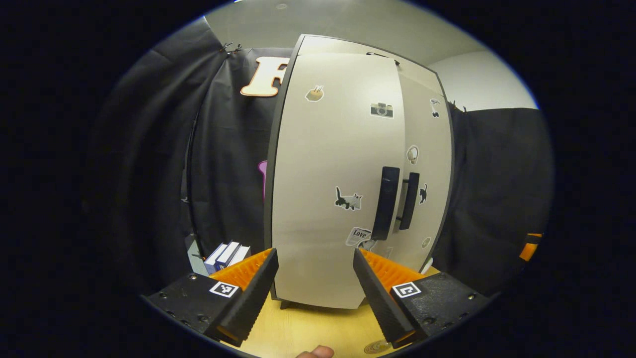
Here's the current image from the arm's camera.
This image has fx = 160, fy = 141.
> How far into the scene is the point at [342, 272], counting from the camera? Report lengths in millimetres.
345mm
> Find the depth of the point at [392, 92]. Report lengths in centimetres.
28.7cm
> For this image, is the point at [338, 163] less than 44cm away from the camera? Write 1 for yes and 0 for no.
1
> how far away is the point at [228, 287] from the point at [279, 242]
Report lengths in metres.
0.287m
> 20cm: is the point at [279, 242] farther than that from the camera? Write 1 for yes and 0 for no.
1
